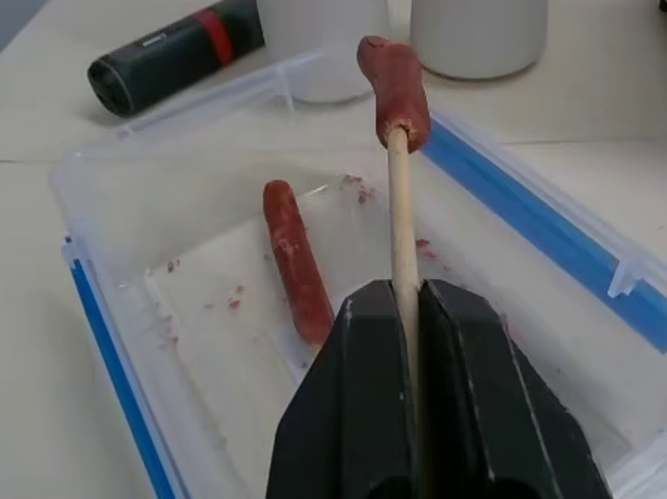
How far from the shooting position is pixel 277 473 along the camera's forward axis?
0.06m

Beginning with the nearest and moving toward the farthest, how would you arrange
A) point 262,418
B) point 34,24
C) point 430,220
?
1. point 262,418
2. point 430,220
3. point 34,24

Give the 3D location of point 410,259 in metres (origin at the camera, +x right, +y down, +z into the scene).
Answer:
(0.013, 0.002, 0.098)

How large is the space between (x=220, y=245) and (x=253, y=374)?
0.08 meters

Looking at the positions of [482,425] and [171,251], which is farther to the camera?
[171,251]

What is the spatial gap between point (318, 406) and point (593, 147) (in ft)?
0.94

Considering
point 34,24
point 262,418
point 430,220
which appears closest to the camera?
point 262,418

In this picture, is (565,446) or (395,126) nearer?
(565,446)

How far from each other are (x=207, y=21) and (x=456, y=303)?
34.0cm

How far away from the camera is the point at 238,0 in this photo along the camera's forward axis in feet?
1.25

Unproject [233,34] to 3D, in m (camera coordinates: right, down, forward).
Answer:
(-0.064, -0.137, 0.381)

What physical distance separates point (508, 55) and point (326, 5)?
4.16 inches

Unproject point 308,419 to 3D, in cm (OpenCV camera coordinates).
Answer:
(-0.3, 1.9, 6.5)

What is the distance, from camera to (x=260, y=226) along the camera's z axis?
284 mm

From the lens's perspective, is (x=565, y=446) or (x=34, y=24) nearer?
(x=565, y=446)

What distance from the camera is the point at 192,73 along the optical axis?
37.5 cm

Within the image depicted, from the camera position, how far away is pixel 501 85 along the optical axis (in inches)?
13.62

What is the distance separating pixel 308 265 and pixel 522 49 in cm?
18.7

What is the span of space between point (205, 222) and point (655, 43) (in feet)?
0.95

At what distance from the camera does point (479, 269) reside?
244 millimetres

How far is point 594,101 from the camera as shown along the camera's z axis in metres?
0.33

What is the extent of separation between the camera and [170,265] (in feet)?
0.92

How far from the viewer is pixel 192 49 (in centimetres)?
36.9
